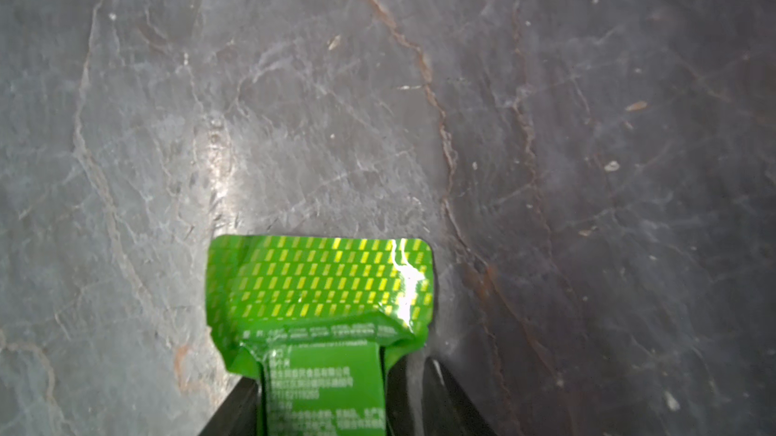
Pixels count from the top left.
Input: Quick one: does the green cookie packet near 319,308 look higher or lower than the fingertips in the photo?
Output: Higher.
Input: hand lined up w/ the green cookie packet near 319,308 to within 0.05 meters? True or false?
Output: true
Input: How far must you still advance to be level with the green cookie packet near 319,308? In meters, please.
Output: Approx. 0.007 meters.
